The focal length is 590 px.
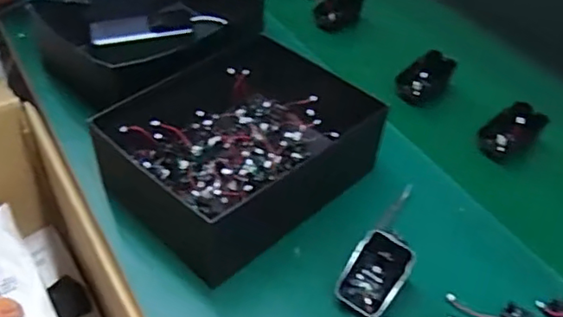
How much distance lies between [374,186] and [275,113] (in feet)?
0.453

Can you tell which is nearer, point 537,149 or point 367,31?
point 537,149

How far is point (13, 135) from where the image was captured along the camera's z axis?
0.616 meters

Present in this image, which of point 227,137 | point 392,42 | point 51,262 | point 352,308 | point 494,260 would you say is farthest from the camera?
point 392,42

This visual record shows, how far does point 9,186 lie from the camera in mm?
676

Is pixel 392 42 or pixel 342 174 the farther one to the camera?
pixel 392 42

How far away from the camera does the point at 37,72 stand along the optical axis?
72.1 centimetres

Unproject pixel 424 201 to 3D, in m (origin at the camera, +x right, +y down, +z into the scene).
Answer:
(0.143, 0.044, 0.607)

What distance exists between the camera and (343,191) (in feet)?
1.984

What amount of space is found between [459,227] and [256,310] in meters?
0.218

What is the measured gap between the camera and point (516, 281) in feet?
1.814

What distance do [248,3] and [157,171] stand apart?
0.249 m

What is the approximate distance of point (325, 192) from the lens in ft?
1.935

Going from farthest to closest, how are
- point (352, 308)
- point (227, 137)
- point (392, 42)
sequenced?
point (392, 42), point (227, 137), point (352, 308)

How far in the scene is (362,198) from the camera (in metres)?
0.600

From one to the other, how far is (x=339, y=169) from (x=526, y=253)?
19.2 centimetres

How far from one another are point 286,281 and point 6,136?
33.9 cm

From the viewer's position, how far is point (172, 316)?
1.649 ft

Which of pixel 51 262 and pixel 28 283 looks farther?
pixel 51 262

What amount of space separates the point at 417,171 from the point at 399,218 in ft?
0.225

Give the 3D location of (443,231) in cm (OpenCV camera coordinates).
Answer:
(15.6, 7.1, 58.4)

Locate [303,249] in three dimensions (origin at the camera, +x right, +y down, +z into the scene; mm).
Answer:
(20, 86, 561)

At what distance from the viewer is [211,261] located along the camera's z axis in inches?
19.95
